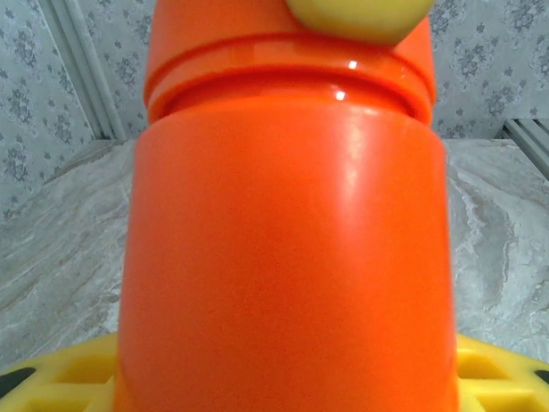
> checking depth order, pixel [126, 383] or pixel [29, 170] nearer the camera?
pixel [126, 383]
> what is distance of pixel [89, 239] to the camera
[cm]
41.3 cm
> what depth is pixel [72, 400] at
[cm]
5.5 cm
